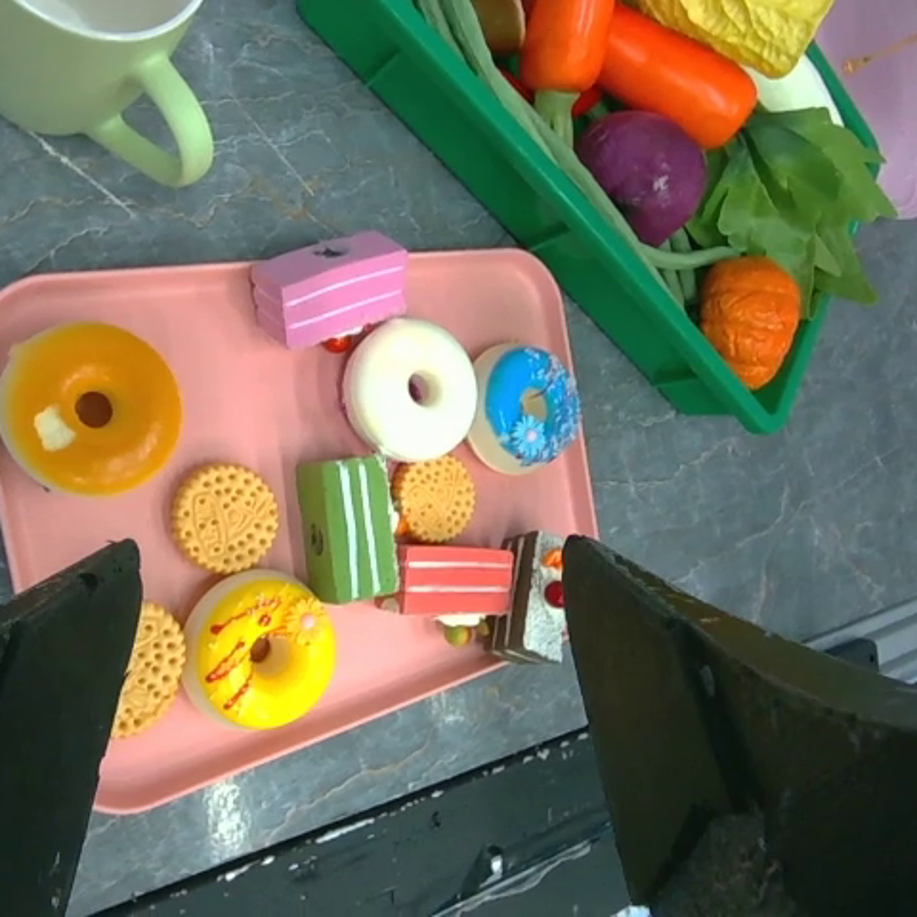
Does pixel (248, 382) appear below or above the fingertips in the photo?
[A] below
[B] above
[B]
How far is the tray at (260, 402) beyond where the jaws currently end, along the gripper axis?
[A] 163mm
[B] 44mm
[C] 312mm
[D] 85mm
[A]
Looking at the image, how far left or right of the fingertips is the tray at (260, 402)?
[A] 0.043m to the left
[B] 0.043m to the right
[A]
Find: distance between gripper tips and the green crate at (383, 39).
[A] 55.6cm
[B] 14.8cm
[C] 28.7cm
[C]
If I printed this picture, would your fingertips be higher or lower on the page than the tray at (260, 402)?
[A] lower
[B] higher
[A]
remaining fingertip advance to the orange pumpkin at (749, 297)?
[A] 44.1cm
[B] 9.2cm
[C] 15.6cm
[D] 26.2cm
[D]
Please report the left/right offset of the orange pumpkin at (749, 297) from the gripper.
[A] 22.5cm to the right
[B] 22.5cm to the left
[A]
